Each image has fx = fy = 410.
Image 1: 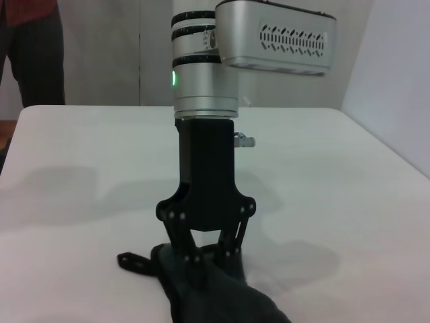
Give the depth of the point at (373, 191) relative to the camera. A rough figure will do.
~0.56 metres
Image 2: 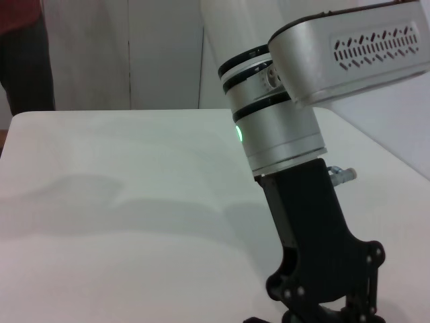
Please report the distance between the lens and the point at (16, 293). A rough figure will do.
~0.35 metres
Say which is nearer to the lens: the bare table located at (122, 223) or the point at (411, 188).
the bare table located at (122, 223)
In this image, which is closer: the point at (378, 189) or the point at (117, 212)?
the point at (117, 212)
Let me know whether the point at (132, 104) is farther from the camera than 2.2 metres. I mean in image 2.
no
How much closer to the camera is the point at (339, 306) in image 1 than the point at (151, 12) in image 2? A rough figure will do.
1.17 metres
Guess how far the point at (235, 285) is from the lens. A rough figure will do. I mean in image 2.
~0.38 metres
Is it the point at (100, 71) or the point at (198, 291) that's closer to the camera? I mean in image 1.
the point at (198, 291)
